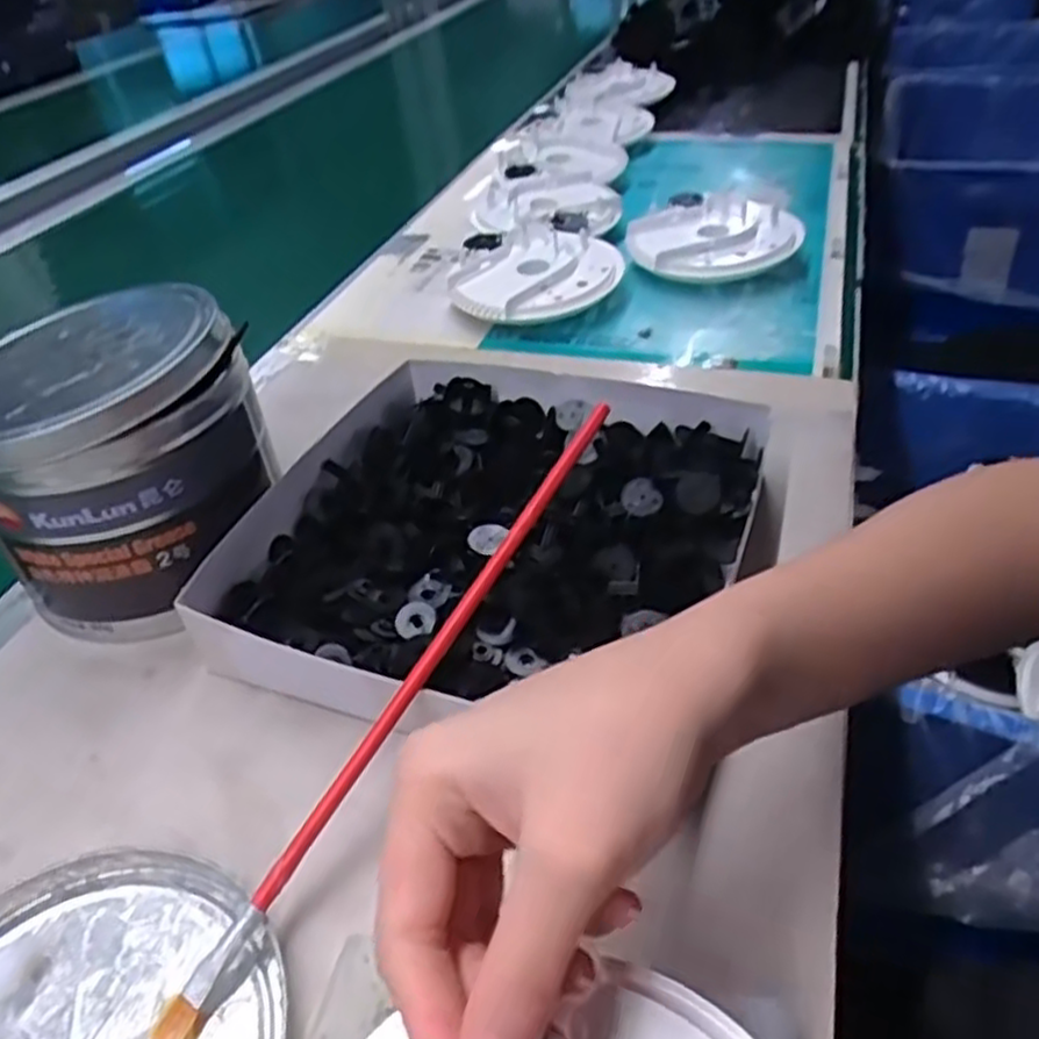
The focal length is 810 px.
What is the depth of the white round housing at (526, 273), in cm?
57.7
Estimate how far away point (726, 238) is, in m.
0.580
